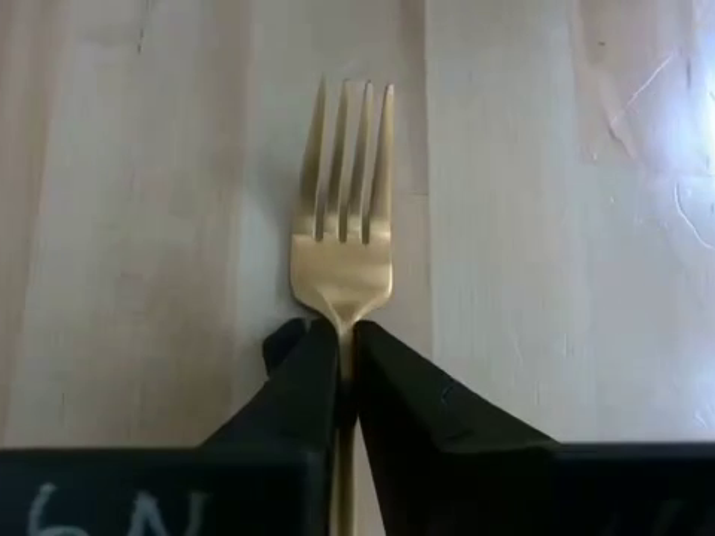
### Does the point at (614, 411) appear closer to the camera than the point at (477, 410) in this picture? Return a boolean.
false

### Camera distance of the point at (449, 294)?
100 millimeters

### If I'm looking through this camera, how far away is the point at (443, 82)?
107 millimeters

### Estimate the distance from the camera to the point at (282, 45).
99 millimeters

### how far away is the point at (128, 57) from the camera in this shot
90 millimeters

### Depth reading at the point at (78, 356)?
82 millimeters

